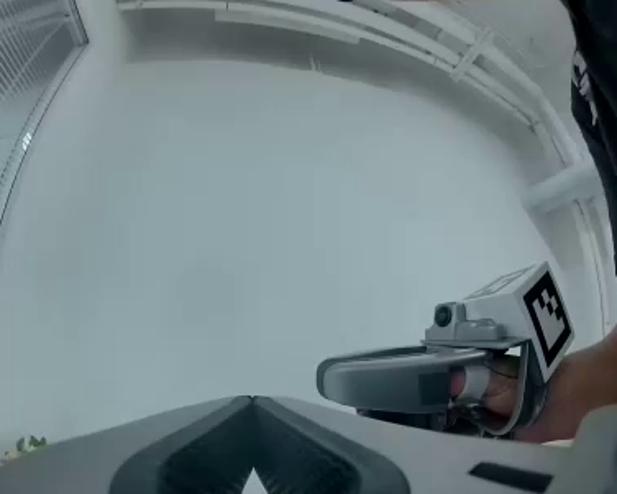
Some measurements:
Q: What's the z-distance of the point at (283, 389) from the camera?
A: 824 mm
Q: Camera-to-point at (54, 191) range?
A: 616 mm
Q: is the point at (127, 74) behind the point at (235, 384) depth-wise
A: Yep
Q: Determine whether the point at (178, 284) is positioned at a distance of less than 390 mm from the camera.
A: Nope
Q: What's the depth to the point at (51, 150)?
A: 578 mm
Q: From this vantage point, how far off is the point at (68, 89)?
A: 612 mm
